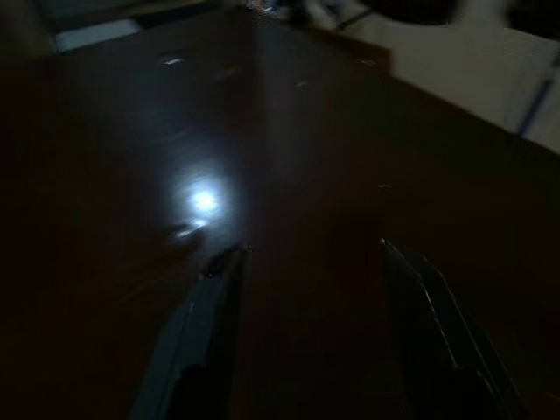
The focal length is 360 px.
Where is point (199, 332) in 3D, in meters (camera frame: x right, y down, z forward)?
(-0.017, 0.025, 0.073)

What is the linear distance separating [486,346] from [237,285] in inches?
2.34

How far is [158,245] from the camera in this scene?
232 millimetres

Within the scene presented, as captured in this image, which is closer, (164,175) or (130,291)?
(130,291)

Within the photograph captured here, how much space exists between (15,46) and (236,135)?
941 mm

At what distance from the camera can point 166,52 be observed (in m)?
0.463

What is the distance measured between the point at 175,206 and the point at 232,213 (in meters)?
0.044

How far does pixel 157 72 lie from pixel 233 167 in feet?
0.716

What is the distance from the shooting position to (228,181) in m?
0.274

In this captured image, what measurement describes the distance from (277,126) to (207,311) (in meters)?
0.268

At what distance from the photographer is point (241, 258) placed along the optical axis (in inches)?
4.04

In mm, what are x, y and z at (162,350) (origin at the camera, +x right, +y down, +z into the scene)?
(-24, 28, 69)

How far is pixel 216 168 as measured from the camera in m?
0.286

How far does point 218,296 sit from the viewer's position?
0.269ft

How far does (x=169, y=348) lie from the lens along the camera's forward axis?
0.228 ft

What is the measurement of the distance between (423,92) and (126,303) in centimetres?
33.5

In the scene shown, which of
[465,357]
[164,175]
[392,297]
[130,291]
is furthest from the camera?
[164,175]

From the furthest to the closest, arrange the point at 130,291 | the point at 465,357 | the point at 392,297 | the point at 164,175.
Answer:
the point at 164,175
the point at 130,291
the point at 392,297
the point at 465,357

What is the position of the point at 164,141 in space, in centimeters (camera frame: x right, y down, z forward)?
(-10.6, -6.2, 31.8)

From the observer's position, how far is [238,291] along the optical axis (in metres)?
0.097

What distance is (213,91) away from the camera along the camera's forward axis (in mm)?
384

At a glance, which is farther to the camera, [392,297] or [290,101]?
[290,101]

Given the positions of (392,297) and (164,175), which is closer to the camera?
(392,297)
